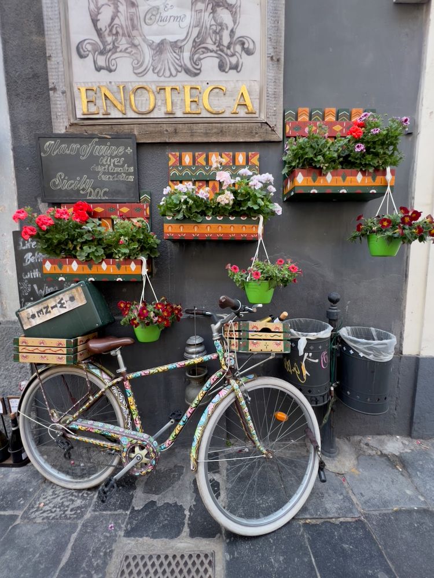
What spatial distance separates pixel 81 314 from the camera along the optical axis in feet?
7.61

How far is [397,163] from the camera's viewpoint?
7.57 ft

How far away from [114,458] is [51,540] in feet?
2.11

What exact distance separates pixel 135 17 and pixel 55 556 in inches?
175

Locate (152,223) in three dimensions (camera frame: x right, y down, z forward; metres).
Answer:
(-0.66, -0.66, 2.82)

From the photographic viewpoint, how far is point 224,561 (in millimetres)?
1890

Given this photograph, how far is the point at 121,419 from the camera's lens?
2.38 m

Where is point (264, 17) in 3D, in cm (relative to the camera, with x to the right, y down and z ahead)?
(44, -249, 254)

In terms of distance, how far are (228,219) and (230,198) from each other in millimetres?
186

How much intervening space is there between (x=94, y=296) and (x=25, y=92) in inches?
84.6

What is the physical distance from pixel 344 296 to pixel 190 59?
108 inches

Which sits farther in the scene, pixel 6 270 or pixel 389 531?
pixel 6 270

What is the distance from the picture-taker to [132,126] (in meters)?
2.67

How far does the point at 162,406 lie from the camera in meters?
2.98

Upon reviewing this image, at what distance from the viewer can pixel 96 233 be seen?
242 centimetres

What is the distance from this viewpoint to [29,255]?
9.14ft

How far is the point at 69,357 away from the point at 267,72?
10.2 feet

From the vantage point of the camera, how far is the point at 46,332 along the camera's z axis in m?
2.37

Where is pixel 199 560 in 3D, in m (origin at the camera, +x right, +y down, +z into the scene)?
(-0.12, 1.84, 1.88)

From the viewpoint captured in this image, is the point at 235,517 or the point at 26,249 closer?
the point at 235,517

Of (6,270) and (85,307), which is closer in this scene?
(85,307)
